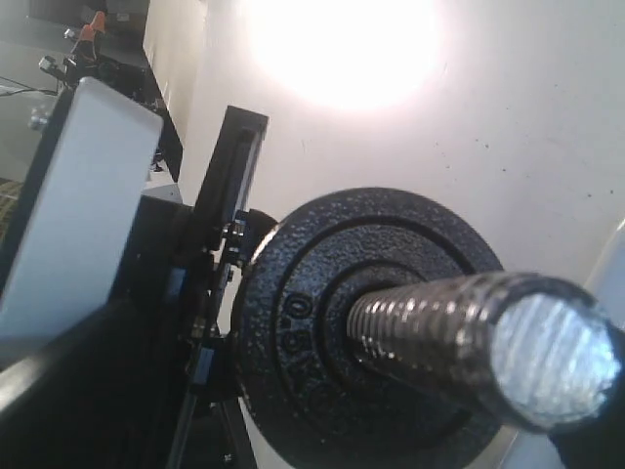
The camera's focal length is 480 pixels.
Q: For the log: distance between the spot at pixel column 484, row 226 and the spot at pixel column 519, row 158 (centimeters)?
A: About 3.7 centimeters, straight-line.
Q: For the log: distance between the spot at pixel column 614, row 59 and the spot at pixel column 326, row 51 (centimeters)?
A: About 28.3 centimeters, straight-line.
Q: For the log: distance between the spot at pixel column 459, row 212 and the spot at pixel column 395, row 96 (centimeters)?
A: About 10.7 centimeters, straight-line.
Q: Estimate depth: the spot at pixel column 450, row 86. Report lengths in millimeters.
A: Maybe 282 millimeters.
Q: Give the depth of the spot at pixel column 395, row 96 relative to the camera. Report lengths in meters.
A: Looks like 0.332 meters.
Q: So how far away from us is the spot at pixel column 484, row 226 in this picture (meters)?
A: 0.247 meters or so.
